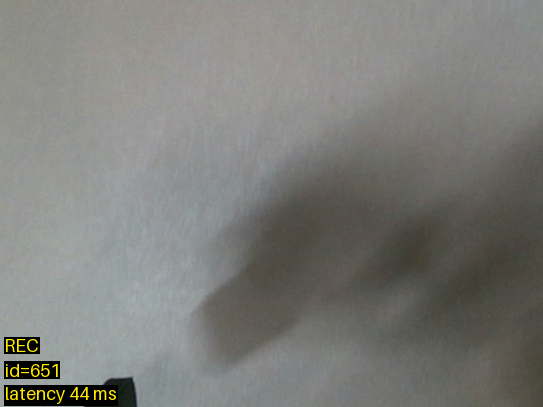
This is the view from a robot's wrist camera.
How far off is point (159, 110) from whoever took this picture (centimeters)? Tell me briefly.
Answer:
14.9 cm or so.
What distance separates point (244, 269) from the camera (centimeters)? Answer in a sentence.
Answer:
The depth is 15.4 cm.
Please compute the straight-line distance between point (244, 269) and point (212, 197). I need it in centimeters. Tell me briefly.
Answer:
2.2 cm
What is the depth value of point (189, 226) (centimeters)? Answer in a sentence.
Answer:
The camera is 15.7 cm from point (189, 226).
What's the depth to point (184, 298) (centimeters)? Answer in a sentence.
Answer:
It's about 16.5 cm away.
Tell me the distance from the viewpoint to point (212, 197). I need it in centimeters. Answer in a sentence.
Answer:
The depth is 15.1 cm.
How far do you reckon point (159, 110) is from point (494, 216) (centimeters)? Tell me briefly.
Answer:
roughly 9.1 cm
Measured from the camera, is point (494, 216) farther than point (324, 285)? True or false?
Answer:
False.
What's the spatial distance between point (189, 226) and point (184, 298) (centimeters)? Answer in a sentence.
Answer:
They're about 2.3 cm apart.
